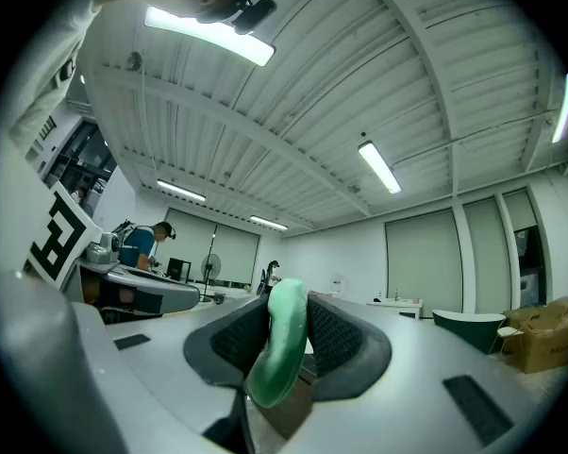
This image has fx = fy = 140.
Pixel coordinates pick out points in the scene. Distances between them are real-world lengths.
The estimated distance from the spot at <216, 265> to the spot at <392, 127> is 16.0 ft.
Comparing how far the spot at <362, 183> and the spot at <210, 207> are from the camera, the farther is the spot at <210, 207>.
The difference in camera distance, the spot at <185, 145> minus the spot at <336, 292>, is -4.0 ft.
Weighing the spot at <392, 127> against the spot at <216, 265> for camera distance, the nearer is the spot at <392, 127>.
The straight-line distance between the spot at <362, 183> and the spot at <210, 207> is 14.1 ft.
